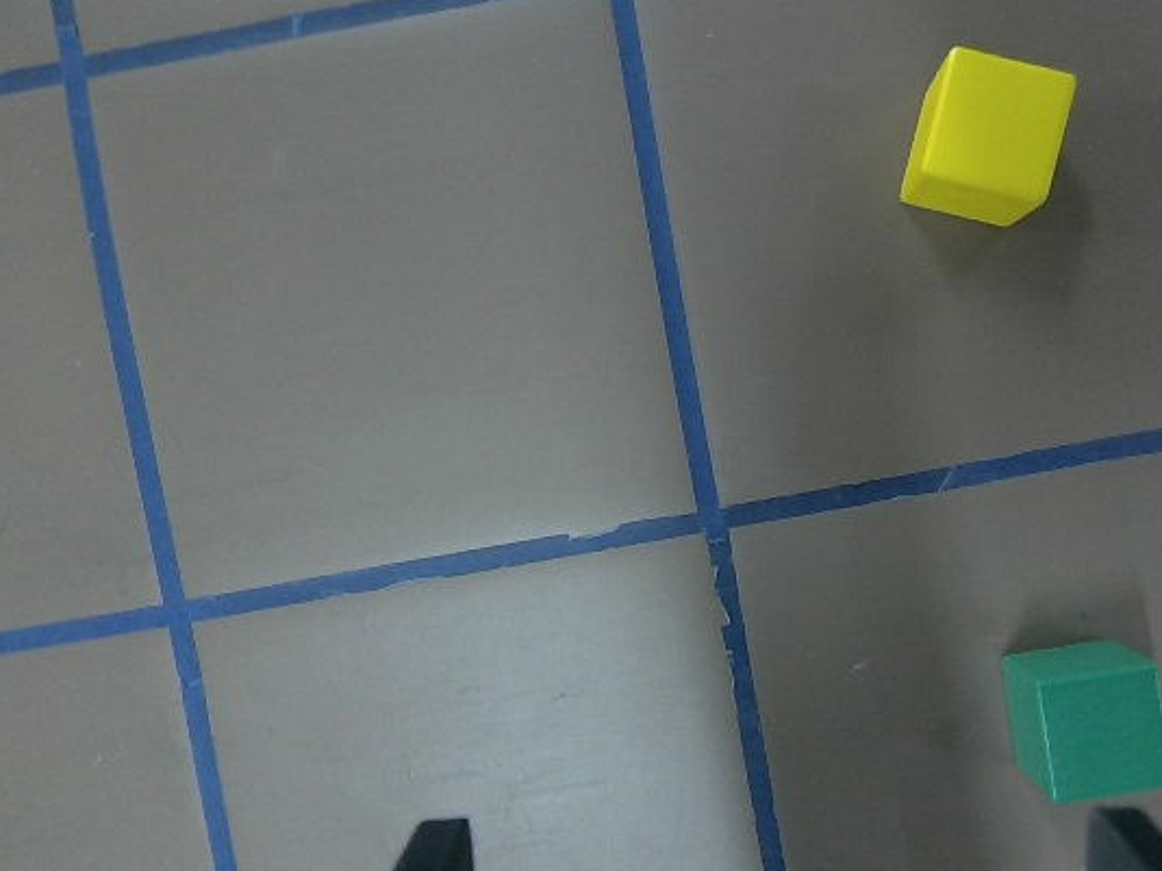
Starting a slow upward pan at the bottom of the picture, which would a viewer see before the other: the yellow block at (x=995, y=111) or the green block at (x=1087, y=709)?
The green block
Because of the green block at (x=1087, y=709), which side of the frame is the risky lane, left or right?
Right
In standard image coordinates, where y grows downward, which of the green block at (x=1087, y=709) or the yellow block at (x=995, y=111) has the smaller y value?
The yellow block
